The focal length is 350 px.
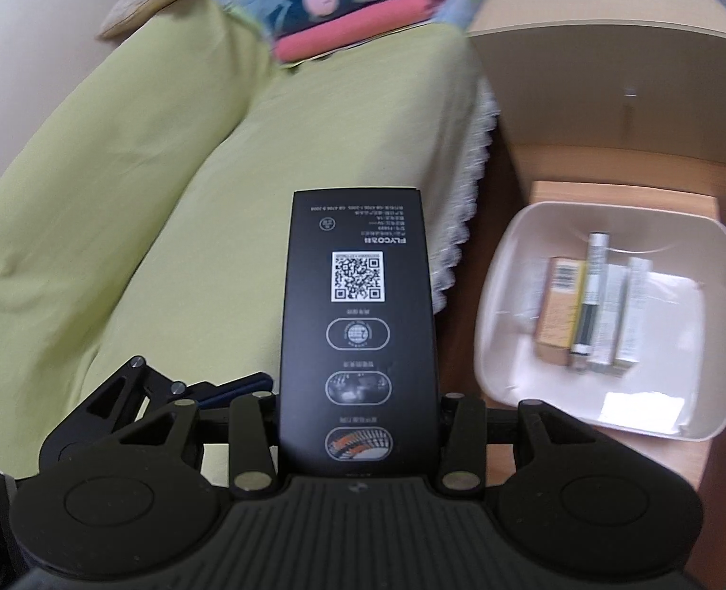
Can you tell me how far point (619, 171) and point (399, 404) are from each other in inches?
21.68

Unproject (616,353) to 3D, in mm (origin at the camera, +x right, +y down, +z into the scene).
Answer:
(278, 63, 316)

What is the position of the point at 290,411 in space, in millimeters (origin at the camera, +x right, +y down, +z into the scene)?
(-19, 31, 90)

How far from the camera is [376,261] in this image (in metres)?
0.106

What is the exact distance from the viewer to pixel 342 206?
0.113m

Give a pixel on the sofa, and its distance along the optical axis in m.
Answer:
[151,179], 0.729 m

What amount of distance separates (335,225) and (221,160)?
798mm

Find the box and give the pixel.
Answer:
(358,322)

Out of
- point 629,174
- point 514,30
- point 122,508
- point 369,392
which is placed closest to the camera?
point 122,508

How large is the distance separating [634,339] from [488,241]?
1.636 feet

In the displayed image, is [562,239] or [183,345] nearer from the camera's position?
[562,239]

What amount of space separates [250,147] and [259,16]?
1.856ft

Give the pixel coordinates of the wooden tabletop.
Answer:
[551,193]

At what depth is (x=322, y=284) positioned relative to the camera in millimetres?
103

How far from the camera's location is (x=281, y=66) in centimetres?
95.1

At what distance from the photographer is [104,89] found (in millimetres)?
591

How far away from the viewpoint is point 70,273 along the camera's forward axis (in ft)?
2.024

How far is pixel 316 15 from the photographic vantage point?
2.507 feet

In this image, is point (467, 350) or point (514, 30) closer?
point (514, 30)

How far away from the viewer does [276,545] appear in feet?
0.143
